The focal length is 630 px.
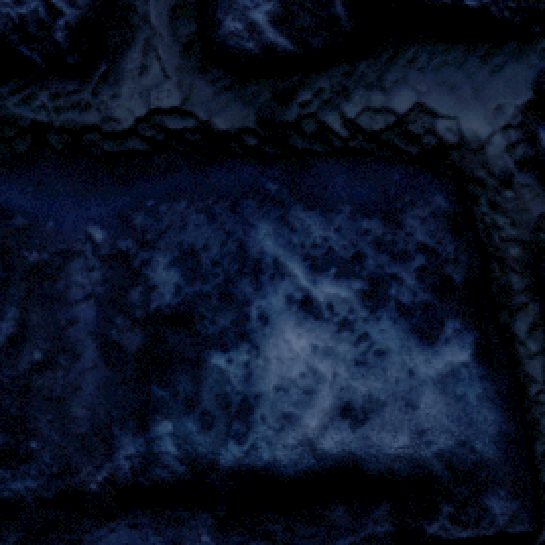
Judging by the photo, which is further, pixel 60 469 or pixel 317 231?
pixel 60 469

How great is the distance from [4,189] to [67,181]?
8 centimetres

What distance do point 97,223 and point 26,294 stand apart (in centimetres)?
12

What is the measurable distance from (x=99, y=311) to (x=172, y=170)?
0.63 ft

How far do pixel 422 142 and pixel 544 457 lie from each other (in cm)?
41

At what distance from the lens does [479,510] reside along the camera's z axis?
79 cm

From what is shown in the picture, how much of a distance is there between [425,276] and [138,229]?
1.14 feet

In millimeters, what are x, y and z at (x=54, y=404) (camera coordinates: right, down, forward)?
(-262, 154, 785)

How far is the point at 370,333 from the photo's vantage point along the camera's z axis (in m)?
0.76

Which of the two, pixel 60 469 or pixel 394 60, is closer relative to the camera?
pixel 394 60

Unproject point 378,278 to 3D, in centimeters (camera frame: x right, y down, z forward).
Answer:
(13, 0, 75)

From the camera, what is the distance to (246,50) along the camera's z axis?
2.36 feet

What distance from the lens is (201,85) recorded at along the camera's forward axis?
727mm

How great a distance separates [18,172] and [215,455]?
16.3 inches

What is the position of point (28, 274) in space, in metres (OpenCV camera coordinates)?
(-0.29, 0.00, 0.76)

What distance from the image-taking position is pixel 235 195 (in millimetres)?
745

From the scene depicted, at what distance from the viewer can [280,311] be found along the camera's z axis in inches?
30.1

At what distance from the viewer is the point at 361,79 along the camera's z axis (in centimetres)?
72

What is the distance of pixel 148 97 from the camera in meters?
0.73

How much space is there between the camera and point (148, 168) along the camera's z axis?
2.44 ft

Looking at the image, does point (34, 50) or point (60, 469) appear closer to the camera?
point (34, 50)
